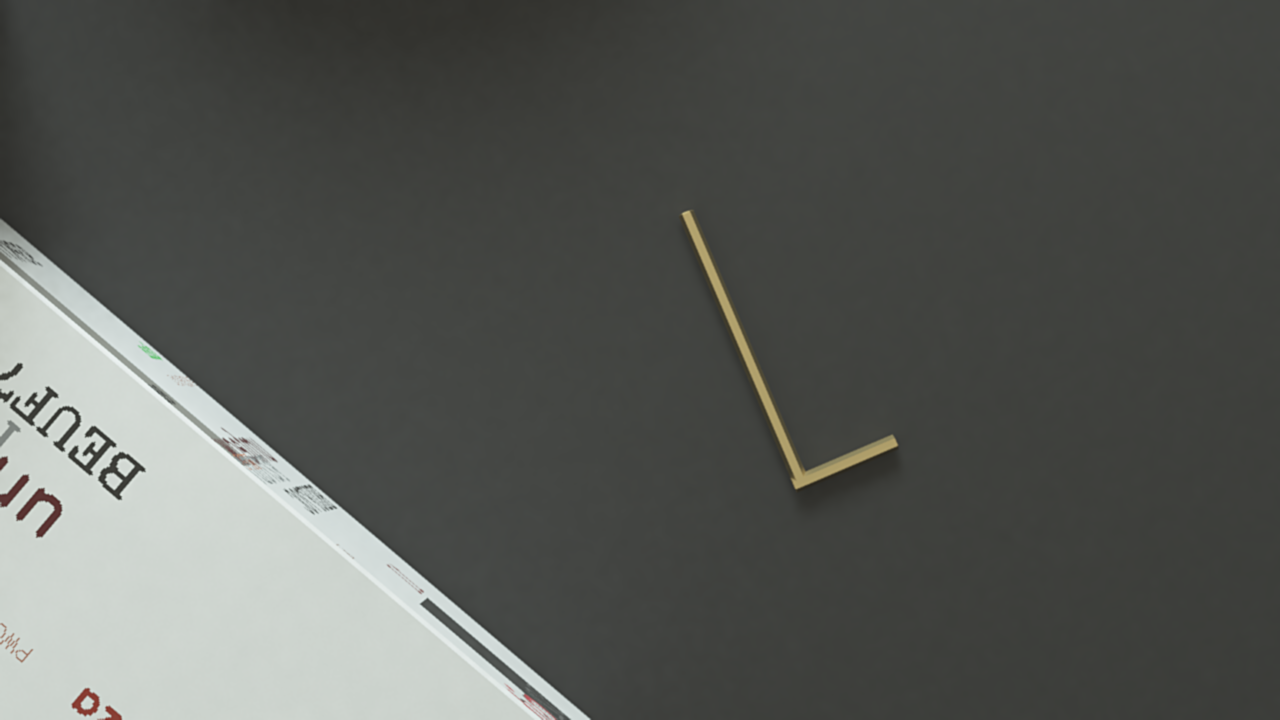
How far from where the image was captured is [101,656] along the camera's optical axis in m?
0.599

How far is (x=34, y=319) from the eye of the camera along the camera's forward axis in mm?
601

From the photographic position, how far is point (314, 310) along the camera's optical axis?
2.220 feet

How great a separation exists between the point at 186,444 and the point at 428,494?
0.288 feet

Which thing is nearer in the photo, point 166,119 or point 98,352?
point 98,352

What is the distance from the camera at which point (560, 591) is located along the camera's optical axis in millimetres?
675

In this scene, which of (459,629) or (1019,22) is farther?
(1019,22)

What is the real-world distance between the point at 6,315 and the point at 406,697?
0.110 m

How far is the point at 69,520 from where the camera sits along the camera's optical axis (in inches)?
23.62

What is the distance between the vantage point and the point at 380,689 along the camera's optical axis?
23.59 inches

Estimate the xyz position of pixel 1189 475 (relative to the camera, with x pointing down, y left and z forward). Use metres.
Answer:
(0.026, -0.123, 0.676)

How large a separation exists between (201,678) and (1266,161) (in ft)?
0.865

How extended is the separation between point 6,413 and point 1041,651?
235 millimetres

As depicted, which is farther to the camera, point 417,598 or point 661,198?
point 661,198

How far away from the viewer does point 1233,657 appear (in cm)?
67.5

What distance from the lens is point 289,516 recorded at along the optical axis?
60.0 cm

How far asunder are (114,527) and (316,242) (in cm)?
10.3

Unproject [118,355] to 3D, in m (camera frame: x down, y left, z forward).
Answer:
(-0.001, 0.105, 0.609)

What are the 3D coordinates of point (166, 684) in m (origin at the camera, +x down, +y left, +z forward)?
(0.064, 0.094, 0.599)

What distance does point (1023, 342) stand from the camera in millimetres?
677

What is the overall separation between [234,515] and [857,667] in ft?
0.505
